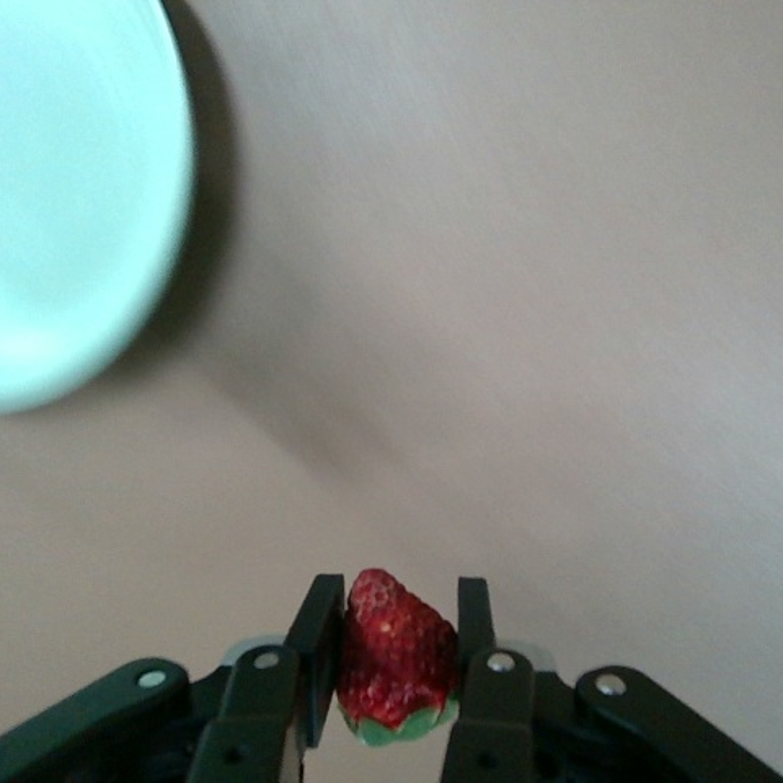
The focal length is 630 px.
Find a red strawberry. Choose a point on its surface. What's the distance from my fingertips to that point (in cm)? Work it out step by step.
Where the fingertips would meet: at (399, 637), depth ~ 16.4 cm
Red strawberry: at (393, 656), depth ~ 13.4 cm
Forward = object depth - fingertip depth = 13.4 - 16.4 = -3.0 cm
Right of the fingertips ~ 0.1 cm
Down from the fingertips ~ -0.7 cm
Straight-line distance = sqrt(forward**2 + right**2 + down**2) = sqrt((-3.0)**2 + 0.1**2 + (-0.7)**2) = 3.1 cm
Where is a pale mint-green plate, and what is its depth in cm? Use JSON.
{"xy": [25, 196], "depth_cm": 23.8}
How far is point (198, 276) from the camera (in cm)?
24.3
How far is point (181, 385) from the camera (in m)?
0.252
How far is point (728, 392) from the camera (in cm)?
22.8
